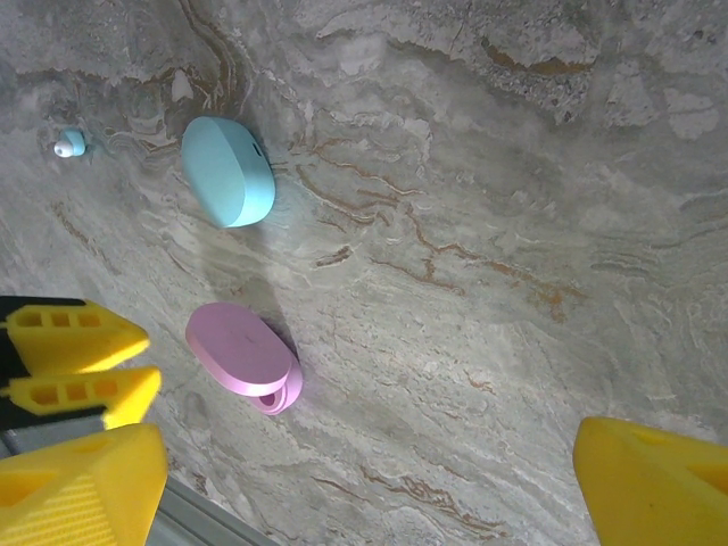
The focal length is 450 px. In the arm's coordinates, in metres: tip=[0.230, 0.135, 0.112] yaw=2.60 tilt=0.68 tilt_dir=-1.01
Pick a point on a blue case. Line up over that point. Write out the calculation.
Blue case: at (228, 171)
Spot straight below the gripper: (518, 329)
Error right in the picture ~ -0.134 m
Error up in the picture ~ 0.068 m
Picture right, in the arm's axes = (cos(yaw), sin(yaw)) = (cos(2.60), sin(2.60)) = (-0.857, 0.516)
Picture up, in the arm's axes = (-sin(yaw), cos(yaw)) = (-0.516, -0.857)
Move = error right * picture right + error up * picture up = -0.134 * (-0.857, 0.516) + 0.068 * (-0.516, -0.857) = (0.080, -0.127) m
Goal = tip + move = (0.230, 0.135) + (0.080, -0.127) = (0.310, 0.008) m
Length of the move = sqrt(0.080**2 + (-0.127)**2) = 0.150 m
Lined up before moving (within 0.02 m)? 0.150 >= 0.02, so no
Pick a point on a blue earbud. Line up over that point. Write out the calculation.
Blue earbud: at (69, 142)
Spot straight below the gripper: (518, 329)
Error right in the picture ~ -0.335 m
Error up in the picture ~ 0.102 m
Picture right, in the arm's axes = (cos(yaw), sin(yaw)) = (cos(2.60), sin(2.60)) = (-0.857, 0.516)
Picture up, in the arm's axes = (-sin(yaw), cos(yaw)) = (-0.516, -0.857)
Move = error right * picture right + error up * picture up = -0.335 * (-0.857, 0.516) + 0.102 * (-0.516, -0.857) = (0.234, -0.260) m
Goal = tip + move = (0.230, 0.135) + (0.234, -0.260) = (0.464, -0.125) m
Length of the move = sqrt(0.234**2 + (-0.260)**2) = 0.350 m
Lined up before moving (within 0.02 m)? 0.350 >= 0.02, so no
